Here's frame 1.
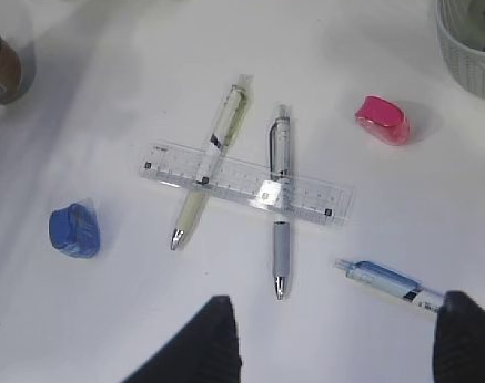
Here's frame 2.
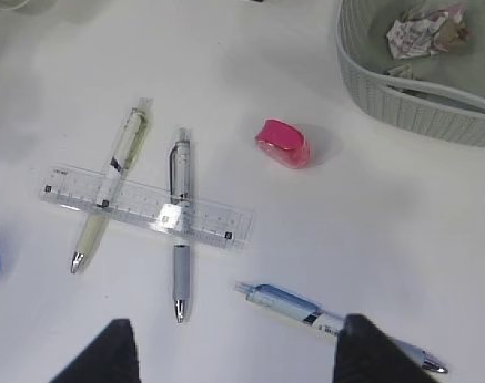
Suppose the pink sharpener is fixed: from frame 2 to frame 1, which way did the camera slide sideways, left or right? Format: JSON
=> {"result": "left"}
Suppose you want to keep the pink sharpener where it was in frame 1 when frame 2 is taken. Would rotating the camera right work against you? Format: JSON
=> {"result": "yes"}
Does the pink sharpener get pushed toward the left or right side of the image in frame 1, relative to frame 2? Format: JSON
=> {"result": "right"}
